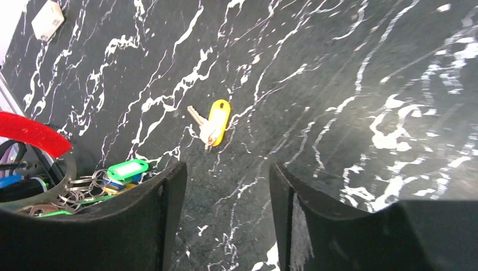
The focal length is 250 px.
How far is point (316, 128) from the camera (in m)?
0.212
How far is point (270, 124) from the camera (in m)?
0.230
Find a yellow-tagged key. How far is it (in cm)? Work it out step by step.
Location: (216, 121)
Opposite edges: (199, 128), (230, 114)
Apparent size = √((230 − 199)² + (128 − 114)²) = 34 px
True size ≈ 3.7 cm
Depth = focal length × true size / apparent size = 250 × 3.7 / 34 = 27.2 cm
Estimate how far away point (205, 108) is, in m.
0.262
